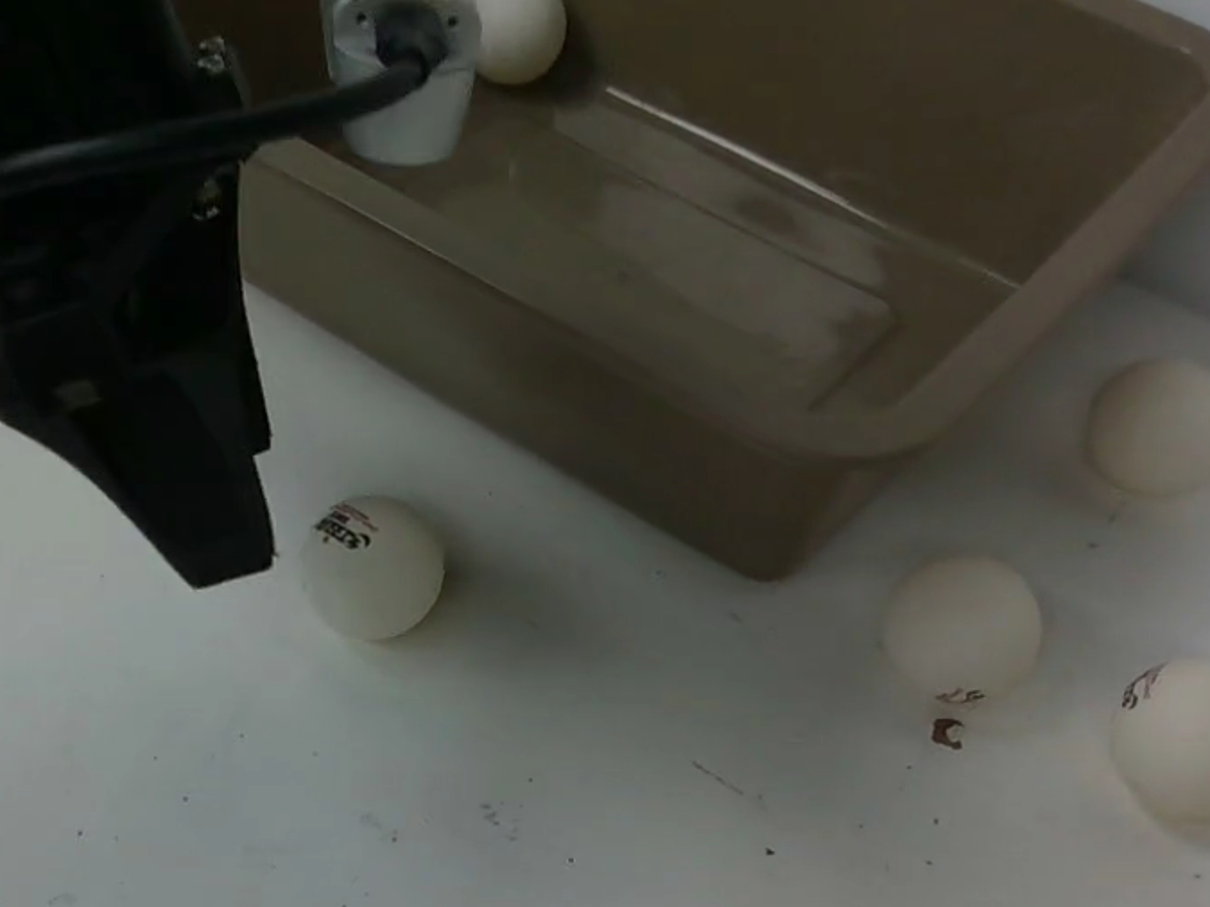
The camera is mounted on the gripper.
Input: Width of the white table tennis ball @ (371,549) please. Roughly is fine.
Output: Approximately 4 cm.
Input: Depth estimate for the white table tennis ball @ (371,549), please. Roughly is fine.
Output: Its depth is about 43 cm.
